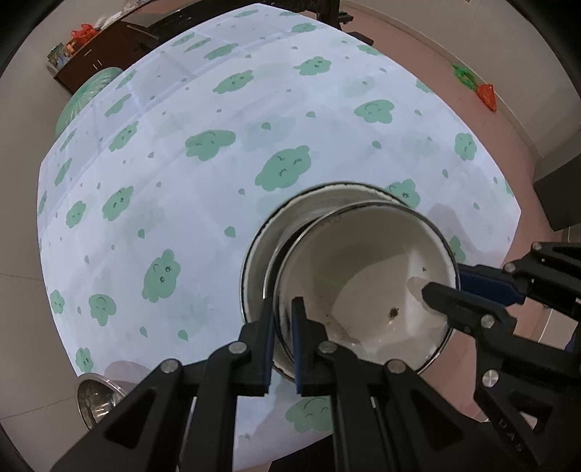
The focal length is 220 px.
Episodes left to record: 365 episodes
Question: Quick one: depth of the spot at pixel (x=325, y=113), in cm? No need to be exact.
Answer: 25 cm

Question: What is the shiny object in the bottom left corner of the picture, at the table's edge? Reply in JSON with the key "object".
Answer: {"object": "round metal container"}

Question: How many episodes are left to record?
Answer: 365 episodes

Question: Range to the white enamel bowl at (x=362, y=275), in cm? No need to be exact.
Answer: 15 cm

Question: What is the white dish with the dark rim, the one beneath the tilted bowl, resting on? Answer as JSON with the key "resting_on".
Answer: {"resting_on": "table"}

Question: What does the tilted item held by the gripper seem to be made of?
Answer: Enamel-coated metal

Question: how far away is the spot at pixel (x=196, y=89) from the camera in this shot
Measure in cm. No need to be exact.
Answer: 27 cm

